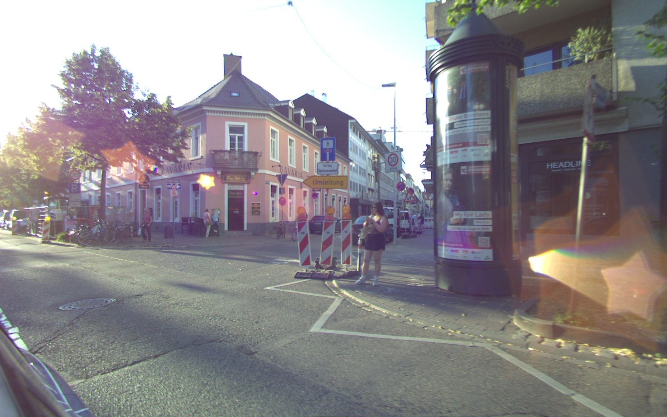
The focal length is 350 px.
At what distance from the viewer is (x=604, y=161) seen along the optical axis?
9.14 metres

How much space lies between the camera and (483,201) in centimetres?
592

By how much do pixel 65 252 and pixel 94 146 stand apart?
7859 mm

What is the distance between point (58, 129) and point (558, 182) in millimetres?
23798

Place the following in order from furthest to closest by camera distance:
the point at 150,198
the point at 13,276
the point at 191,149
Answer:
the point at 150,198 > the point at 191,149 > the point at 13,276

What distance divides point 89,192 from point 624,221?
46.9 metres

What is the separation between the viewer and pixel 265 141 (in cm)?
2382

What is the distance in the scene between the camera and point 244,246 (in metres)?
18.2

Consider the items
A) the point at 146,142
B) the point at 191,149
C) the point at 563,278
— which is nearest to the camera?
the point at 563,278

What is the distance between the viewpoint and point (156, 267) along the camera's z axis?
996 centimetres

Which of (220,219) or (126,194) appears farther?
(126,194)

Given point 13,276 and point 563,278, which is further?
point 13,276

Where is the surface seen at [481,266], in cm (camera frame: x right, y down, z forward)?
(263, 99, 593)

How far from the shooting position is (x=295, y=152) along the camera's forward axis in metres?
28.9

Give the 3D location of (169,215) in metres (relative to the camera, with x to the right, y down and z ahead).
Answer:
(-12.05, 0.59, 26.21)

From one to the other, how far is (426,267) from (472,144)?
4.17 m

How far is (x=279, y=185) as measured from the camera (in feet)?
84.9

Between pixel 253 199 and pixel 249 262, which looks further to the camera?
pixel 253 199

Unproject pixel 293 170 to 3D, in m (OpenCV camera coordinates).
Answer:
(-2.88, -2.96, 28.30)

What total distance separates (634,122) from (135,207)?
32.9 meters

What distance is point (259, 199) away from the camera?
77.4 feet

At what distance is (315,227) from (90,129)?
597 inches

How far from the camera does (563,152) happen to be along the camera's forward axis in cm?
974
